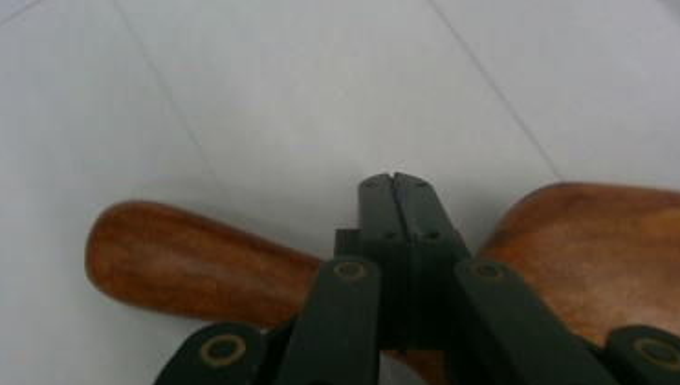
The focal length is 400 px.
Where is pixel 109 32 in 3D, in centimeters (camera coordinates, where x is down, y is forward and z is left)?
(-5.6, 14.2, 8.1)

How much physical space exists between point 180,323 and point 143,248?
0.137 ft

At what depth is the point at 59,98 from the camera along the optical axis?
0.460 ft

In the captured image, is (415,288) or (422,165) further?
(422,165)

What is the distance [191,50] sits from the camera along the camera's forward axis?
0.138 meters

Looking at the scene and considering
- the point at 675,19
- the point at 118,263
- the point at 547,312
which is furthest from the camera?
the point at 675,19

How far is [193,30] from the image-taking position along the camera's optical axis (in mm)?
139

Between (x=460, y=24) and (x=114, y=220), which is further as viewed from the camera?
(x=460, y=24)

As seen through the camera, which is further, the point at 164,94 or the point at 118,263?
the point at 164,94

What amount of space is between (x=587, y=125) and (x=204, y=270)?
12.0cm

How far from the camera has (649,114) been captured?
0.397 feet

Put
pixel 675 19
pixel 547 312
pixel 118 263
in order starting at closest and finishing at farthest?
pixel 547 312
pixel 118 263
pixel 675 19

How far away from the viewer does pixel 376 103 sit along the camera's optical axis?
130 millimetres

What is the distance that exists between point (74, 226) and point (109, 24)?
71 millimetres

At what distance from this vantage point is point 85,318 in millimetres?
130

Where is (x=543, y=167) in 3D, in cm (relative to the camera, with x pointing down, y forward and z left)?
(-0.8, 12.2, -6.4)

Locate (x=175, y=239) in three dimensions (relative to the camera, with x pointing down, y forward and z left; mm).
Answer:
(11, 96, 39)

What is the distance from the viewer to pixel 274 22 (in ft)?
0.448

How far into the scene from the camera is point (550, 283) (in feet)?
0.281

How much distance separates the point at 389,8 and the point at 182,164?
8.7 cm

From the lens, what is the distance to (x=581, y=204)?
8.9cm

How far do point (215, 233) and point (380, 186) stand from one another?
0.042 metres

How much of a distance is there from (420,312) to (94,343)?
4.32 inches
